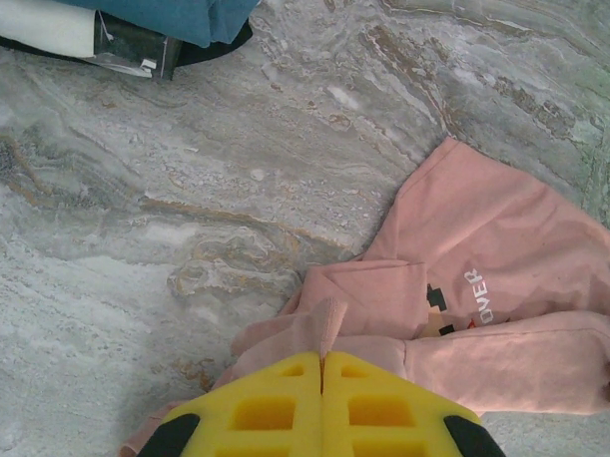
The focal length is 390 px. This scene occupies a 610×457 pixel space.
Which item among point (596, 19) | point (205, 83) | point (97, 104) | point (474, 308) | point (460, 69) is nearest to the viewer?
point (97, 104)

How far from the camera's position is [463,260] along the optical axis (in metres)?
0.36

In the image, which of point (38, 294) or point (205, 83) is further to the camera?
point (205, 83)

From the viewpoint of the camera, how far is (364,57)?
14.78 inches

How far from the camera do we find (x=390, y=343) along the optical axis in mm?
286

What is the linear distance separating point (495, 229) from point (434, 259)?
8.2 cm

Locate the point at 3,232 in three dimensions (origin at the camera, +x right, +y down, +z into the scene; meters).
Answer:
(-0.194, 0.003, 0.254)

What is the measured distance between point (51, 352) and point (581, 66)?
0.63 m

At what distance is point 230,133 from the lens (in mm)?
317

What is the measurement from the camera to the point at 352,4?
384mm

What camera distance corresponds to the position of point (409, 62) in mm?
392

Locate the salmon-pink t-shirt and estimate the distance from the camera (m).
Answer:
(489, 288), 0.350 m

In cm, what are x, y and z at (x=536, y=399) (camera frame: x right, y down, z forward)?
(20.5, 15.2, 33.8)

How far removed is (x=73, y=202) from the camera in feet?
0.89

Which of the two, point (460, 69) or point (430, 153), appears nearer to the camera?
point (430, 153)

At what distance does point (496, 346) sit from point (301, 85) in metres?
0.28

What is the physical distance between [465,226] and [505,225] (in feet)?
0.20

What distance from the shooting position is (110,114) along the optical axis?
290mm
